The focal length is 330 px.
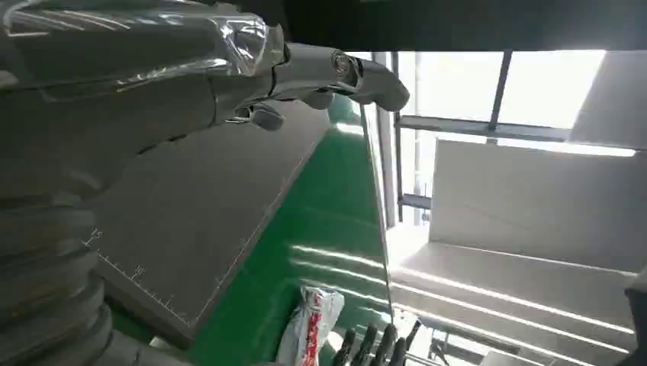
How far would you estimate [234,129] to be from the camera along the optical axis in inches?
12.93

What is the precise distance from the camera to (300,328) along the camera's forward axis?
1.589 ft
